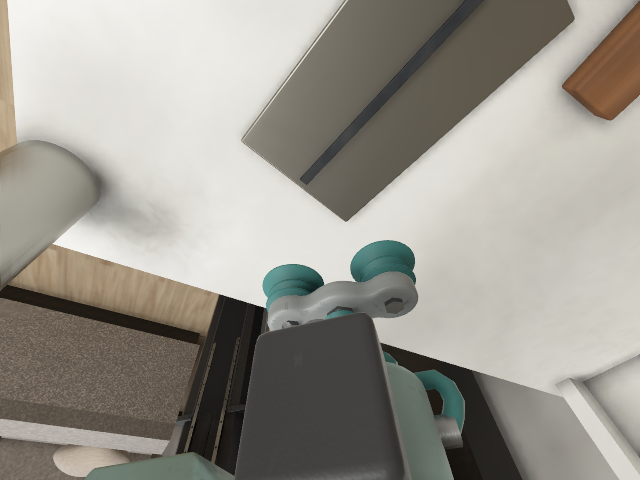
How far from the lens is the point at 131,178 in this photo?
0.38 metres

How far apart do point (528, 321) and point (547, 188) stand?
1.069 ft

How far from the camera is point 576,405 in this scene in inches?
28.63

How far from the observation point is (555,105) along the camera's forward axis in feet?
1.13

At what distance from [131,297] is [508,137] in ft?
6.91

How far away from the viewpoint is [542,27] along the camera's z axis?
292mm

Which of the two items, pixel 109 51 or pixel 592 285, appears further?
pixel 592 285

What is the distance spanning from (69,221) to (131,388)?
1.71 meters

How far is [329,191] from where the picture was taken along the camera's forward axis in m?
0.39

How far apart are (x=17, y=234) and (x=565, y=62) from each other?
581mm

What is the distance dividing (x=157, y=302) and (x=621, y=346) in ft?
6.96

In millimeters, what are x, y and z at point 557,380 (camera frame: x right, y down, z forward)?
(622, 368, 769)

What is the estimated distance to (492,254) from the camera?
1.595 ft

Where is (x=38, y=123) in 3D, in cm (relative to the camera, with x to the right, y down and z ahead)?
(-32.0, -13.2, 33.4)

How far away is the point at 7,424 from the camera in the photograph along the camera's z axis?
1.34m

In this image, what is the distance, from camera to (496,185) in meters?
0.41

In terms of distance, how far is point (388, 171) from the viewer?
379mm

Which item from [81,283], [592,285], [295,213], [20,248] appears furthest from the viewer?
[81,283]

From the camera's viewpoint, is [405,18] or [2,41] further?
[2,41]

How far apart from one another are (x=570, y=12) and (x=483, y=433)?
110.6 centimetres

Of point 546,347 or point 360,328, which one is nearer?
point 360,328

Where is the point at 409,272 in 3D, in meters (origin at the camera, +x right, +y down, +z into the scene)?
(0.041, 0.015, 0.134)

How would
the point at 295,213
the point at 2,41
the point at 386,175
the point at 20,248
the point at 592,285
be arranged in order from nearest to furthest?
the point at 20,248
the point at 386,175
the point at 295,213
the point at 592,285
the point at 2,41
